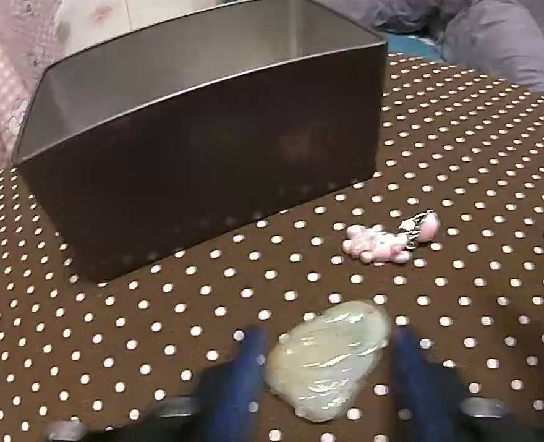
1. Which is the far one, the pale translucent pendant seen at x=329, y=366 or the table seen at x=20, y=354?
For the pale translucent pendant seen at x=329, y=366 versus the table seen at x=20, y=354, the deeper object is the table.
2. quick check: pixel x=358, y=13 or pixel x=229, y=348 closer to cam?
Of pixel x=358, y=13 and pixel x=229, y=348, nearest the camera position is pixel x=229, y=348.
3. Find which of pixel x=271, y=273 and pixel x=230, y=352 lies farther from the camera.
Of the two, pixel x=271, y=273 and pixel x=230, y=352, the farther is pixel x=271, y=273.
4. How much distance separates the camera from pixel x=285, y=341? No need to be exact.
Pixel x=285, y=341 has a depth from the camera of 12 cm.
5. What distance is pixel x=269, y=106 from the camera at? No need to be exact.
The depth of pixel x=269, y=106 is 13 cm.
